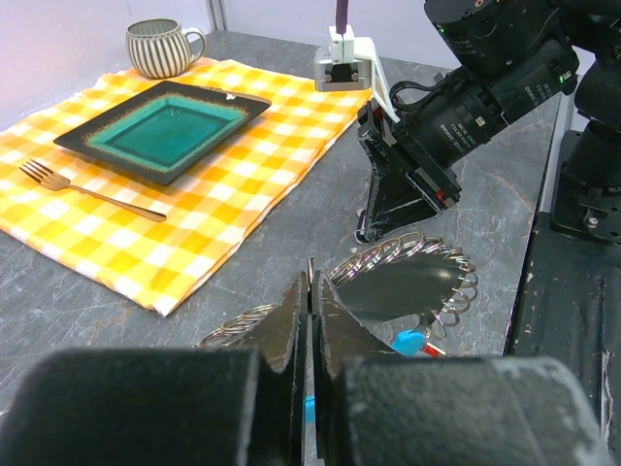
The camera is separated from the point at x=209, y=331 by 0.32 meters.
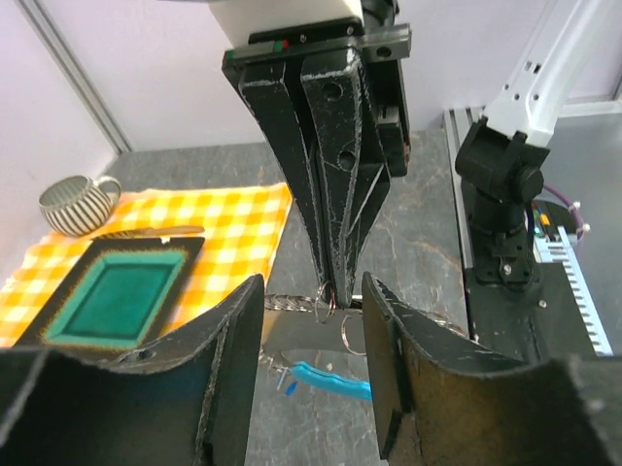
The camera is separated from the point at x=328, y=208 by 0.18 meters.
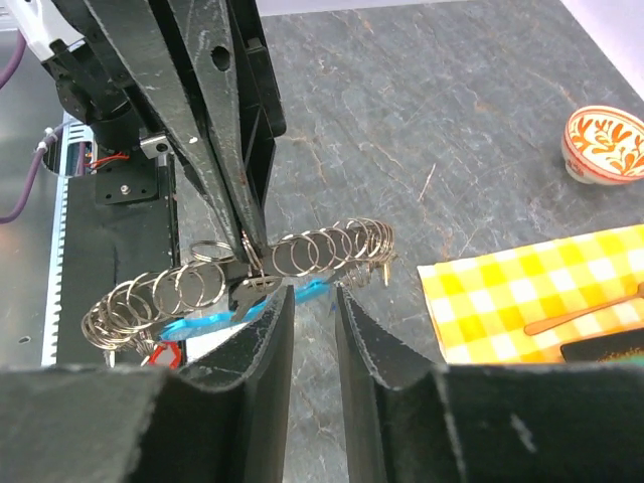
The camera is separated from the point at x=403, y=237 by 0.46 meters.
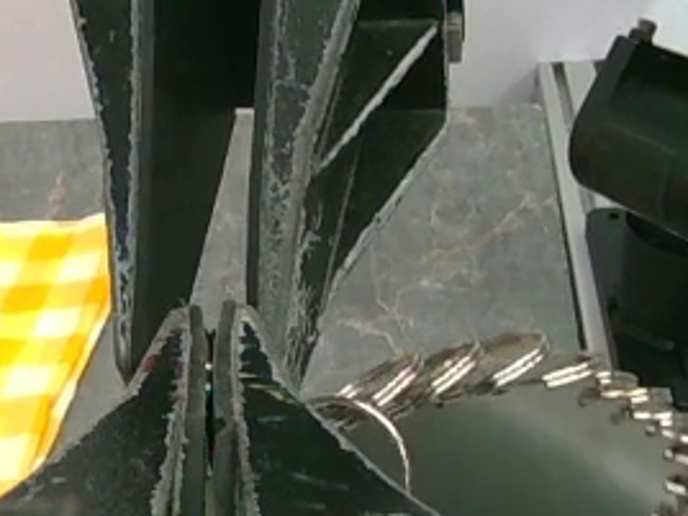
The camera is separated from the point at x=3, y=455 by 0.47 meters.
